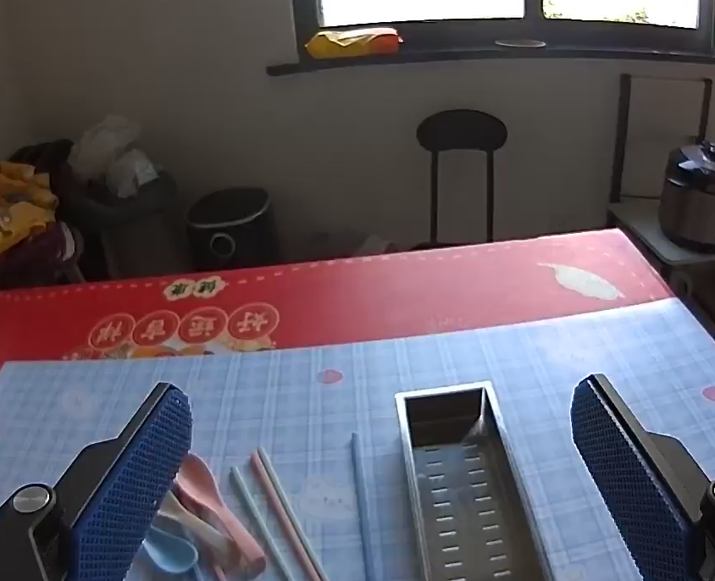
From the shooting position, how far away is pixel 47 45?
3.977 ft

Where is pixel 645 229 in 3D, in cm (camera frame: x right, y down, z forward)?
(85.1, -17.1, 137.8)

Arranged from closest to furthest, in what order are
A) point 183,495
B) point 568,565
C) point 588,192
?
point 568,565 → point 183,495 → point 588,192

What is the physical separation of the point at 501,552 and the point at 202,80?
4.374 ft

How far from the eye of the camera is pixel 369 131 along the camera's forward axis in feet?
4.607

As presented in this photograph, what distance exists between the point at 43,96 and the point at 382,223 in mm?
1116

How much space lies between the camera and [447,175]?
145.2cm

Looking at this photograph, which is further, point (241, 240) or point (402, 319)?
point (241, 240)

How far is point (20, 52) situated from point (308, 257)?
1.116m

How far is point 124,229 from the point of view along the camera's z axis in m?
1.391

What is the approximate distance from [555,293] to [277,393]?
1.281 ft

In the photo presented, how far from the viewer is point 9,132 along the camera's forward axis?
1207mm

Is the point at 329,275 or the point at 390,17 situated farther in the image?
the point at 390,17

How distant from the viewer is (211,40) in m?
1.258

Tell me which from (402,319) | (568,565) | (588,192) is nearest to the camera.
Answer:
(568,565)

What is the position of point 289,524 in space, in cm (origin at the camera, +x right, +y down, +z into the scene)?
(-6.1, 20.9, 43.1)

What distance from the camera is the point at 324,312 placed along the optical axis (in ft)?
2.308

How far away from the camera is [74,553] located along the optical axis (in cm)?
6.8

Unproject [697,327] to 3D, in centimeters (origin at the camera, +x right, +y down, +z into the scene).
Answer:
(44.1, 5.6, 57.8)

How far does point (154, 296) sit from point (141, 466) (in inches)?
28.81

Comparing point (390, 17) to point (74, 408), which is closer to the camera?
point (74, 408)

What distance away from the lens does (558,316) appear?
0.645 metres

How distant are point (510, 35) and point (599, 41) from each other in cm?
30.4
